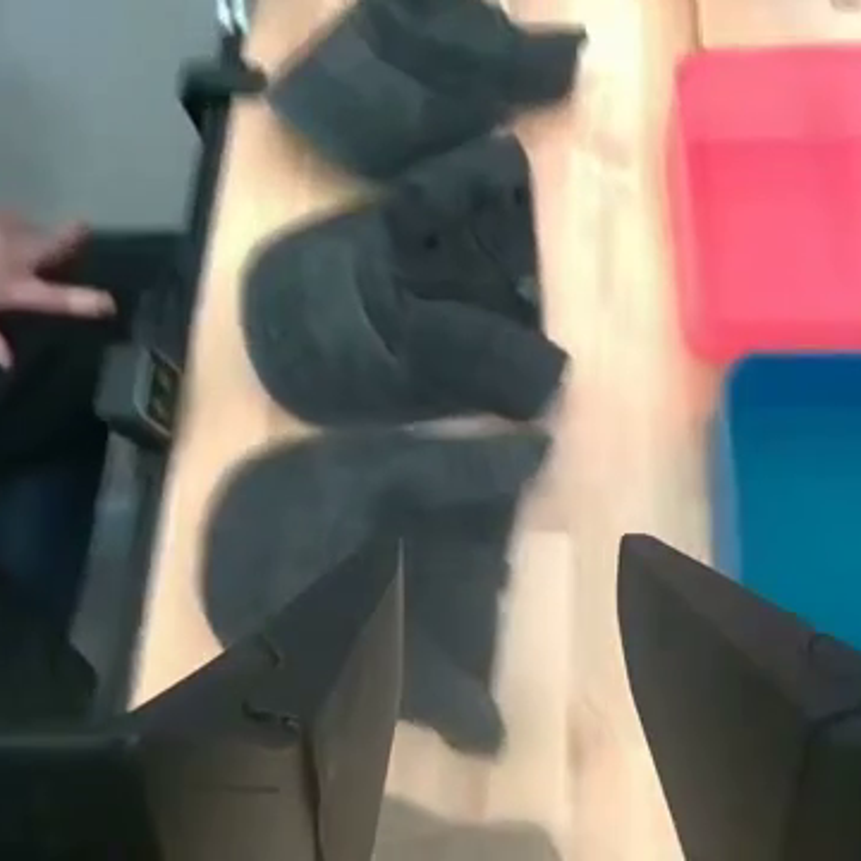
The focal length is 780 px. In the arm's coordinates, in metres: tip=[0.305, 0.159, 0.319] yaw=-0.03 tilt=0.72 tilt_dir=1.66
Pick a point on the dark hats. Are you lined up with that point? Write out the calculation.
Dark hats: at (405, 300)
Going straight down, the gripper lands at: (528, 684)
Offset right in the image ≈ -0.062 m
Offset up in the image ≈ 0.202 m
Image right, in the arm's axes = (cos(yaw), sin(yaw)) = (cos(-0.03), sin(-0.03)) = (1.000, -0.030)
Image up, in the arm's axes = (-sin(yaw), cos(yaw)) = (0.030, 1.000)
Move = offset right * image right + offset up * image up = -0.062 * (1.000, -0.030) + 0.202 * (0.030, 1.000) = (-0.056, 0.204) m
Goal = tip + move = (0.305, 0.159) + (-0.056, 0.204) = (0.249, 0.363) m
Length of the move = sqrt((-0.056)^2 + 0.204^2) = 0.212 m
Lined up (within 0.02 m)? 0.212 >= 0.02, so no
